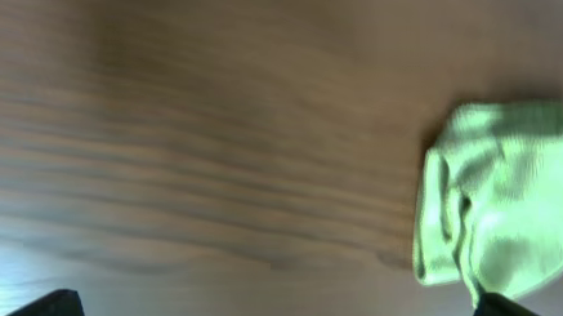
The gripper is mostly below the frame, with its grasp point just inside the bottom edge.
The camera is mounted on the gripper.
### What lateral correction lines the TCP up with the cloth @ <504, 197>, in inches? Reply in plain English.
6.4 in to the right, roughly.

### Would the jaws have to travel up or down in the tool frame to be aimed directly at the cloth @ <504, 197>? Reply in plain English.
It's down.

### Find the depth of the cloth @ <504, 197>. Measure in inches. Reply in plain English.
Roughly 11.6 in from the viewpoint.

